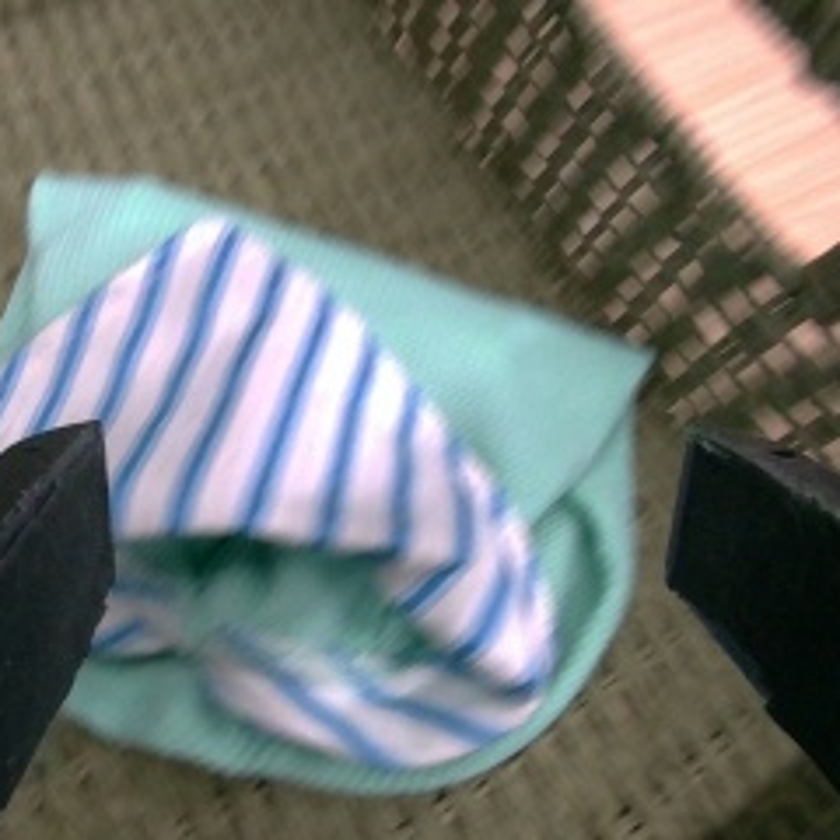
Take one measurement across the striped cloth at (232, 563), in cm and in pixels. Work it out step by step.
Physical size ≈ 9.2 cm
Opposite edges: (111, 656), (435, 410)
Apparent size = √((435 - 111)² + (656 - 410)²) = 407 px
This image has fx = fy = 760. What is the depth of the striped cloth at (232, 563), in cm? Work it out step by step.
Distance from the camera = focal length × physical size / apparent size = 760 × 9.2 / 407 = 17.2 cm
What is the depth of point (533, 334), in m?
0.20
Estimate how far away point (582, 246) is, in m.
0.22
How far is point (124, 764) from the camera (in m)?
0.18
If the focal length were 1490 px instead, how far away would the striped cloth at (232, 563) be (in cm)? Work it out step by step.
Distance from the camera = focal length × physical size / apparent size = 1490 × 9.2 / 407 = 33.7 cm
